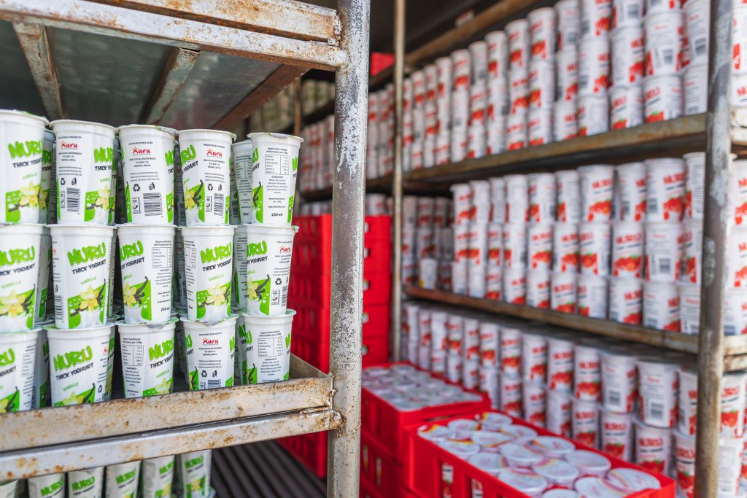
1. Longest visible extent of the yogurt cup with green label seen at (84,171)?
Roughly 0.117m.
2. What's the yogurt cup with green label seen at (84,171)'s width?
Roughly 0.066m.
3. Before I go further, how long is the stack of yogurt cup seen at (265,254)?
Roughly 0.315m.
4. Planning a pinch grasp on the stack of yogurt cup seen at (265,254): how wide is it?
Roughly 0.068m.
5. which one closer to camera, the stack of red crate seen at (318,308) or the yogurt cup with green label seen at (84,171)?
The yogurt cup with green label.
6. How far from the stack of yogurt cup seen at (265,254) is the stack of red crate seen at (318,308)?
Roughly 0.698m.
